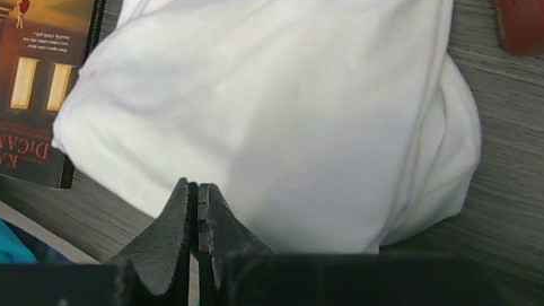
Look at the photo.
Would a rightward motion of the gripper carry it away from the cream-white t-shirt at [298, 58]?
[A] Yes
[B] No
[B] No
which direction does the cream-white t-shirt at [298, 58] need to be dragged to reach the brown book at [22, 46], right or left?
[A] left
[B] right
[A] left
